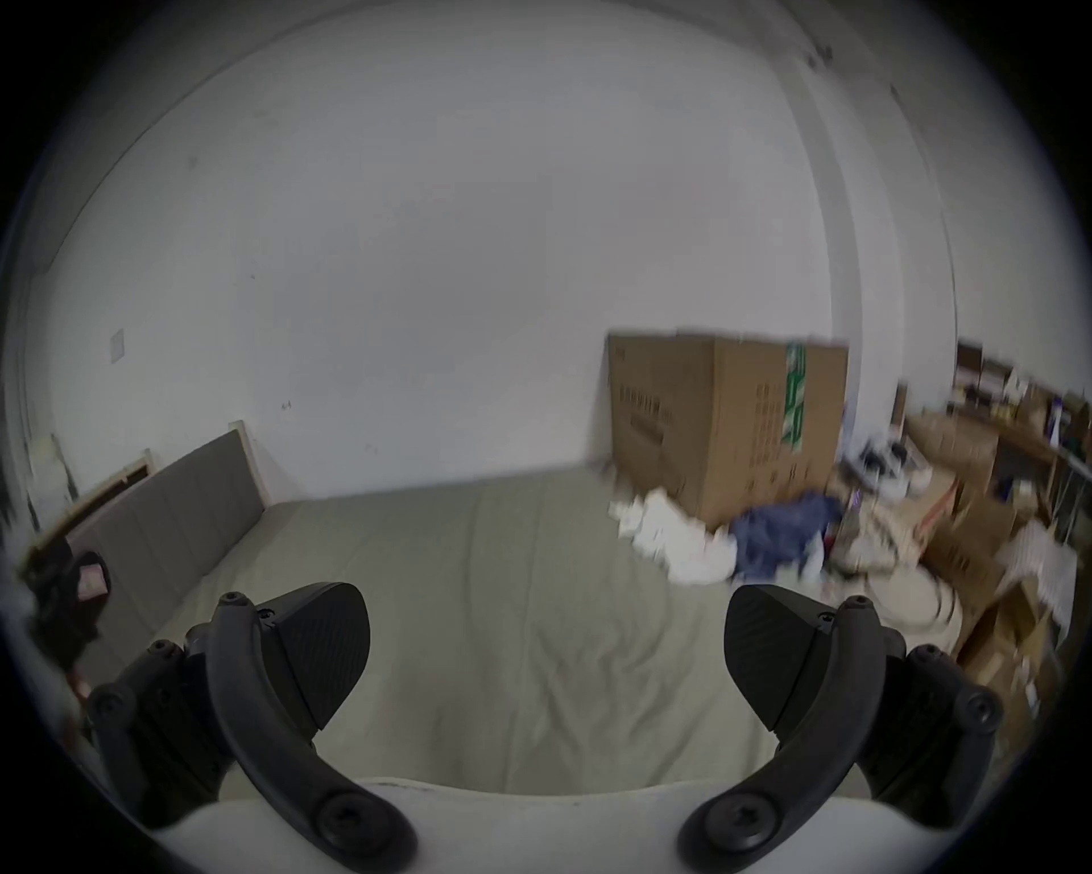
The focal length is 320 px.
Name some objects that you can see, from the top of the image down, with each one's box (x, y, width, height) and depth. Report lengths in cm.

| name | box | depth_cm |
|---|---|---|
| large cardboard box | [608, 335, 240, 193] | 61.3 |
| white cloth | [609, 489, 128, 95] | 73.3 |
| dark blue cloth | [729, 492, 112, 87] | 61.2 |

